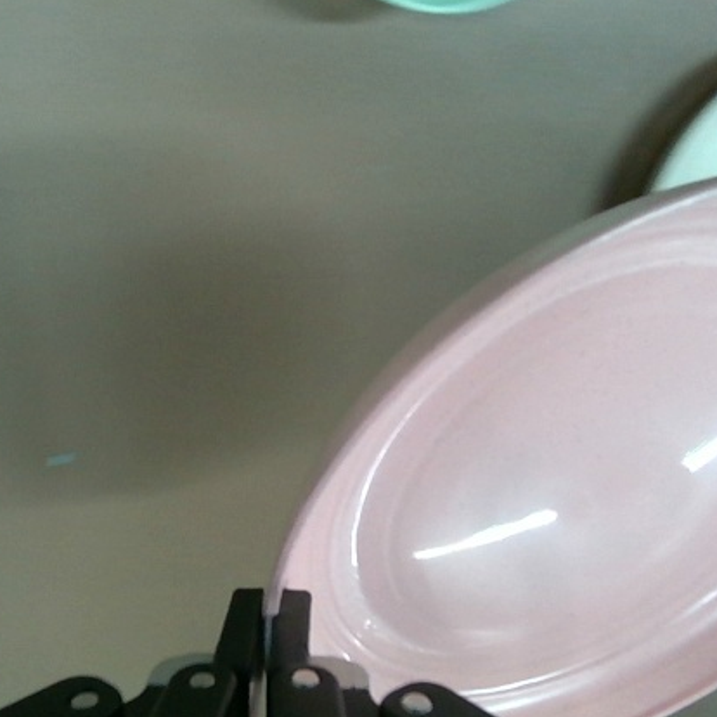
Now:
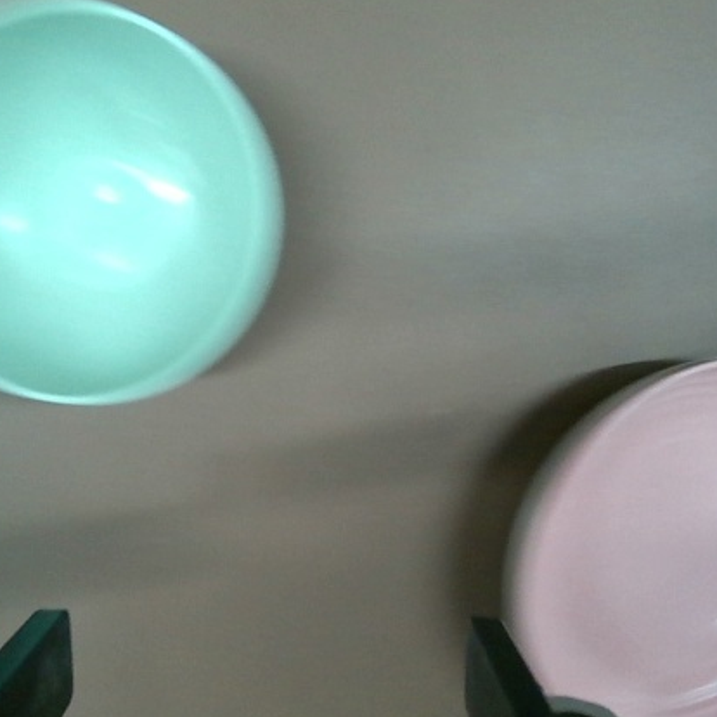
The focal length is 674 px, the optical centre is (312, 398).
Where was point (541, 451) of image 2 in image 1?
[679, 135]
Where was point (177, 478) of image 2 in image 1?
[413, 110]
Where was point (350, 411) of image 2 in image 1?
[557, 72]
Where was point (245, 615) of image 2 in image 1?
[435, 239]
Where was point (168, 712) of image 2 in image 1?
[361, 312]
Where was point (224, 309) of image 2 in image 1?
out of view
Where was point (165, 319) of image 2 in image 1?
out of view
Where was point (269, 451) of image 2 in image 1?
[488, 97]
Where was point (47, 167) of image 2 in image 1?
out of view
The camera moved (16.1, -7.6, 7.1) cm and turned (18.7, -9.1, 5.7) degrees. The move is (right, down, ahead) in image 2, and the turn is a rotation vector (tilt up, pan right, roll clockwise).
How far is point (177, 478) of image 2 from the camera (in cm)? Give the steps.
Match in image 1: (413, 110)
Lens distortion: small
With the camera's turn undone = (413, 110) rotated by (-18.7, 9.1, -5.7) degrees = (496, 328)
Parallax in x = 496 - 177 = 319 px
Pixels from centre = 496 - 312 = 184 px
Depth = (focal length × move right - pixels from centre × move ahead) / parallax = (674 × 16.1 - 184 × 7.1) / 319 = (10851.4 - 1306.4) / 319 = 9545 / 319 = 29.9 cm
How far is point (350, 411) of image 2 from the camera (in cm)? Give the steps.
Match in image 1: (557, 72)
Lens distortion: small
With the camera's turn undone = (557, 72) rotated by (-18.7, 9.1, -5.7) degrees = (631, 275)
Parallax in x = 631 - 350 = 281 px
Pixels from centre = 631 - 312 = 319 px
Depth = (focal length × move right - pixels from centre × move ahead) / parallax = (674 × 16.1 - 319 × 7.1) / 281 = (10851.4 - 2264.9) / 281 = 8586.5 / 281 = 30.6 cm
